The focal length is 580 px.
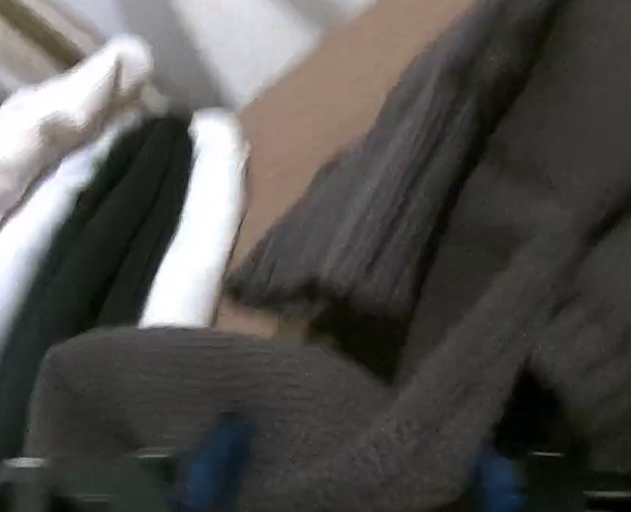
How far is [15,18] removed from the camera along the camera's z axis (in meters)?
0.93

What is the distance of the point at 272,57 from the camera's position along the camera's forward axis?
2.459 feet

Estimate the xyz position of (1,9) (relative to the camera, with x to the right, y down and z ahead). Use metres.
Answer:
(-0.607, -0.489, 0.922)

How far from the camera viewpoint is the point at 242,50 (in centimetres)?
75.0

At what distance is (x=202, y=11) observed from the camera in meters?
0.74

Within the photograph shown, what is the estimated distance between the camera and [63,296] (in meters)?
0.25

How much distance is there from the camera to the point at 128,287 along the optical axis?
27.6cm

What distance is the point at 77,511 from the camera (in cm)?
7.7

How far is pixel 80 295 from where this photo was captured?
25.1 centimetres

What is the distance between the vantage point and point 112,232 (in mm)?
286

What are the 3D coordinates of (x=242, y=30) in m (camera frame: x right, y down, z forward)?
(-0.101, -0.308, 0.740)
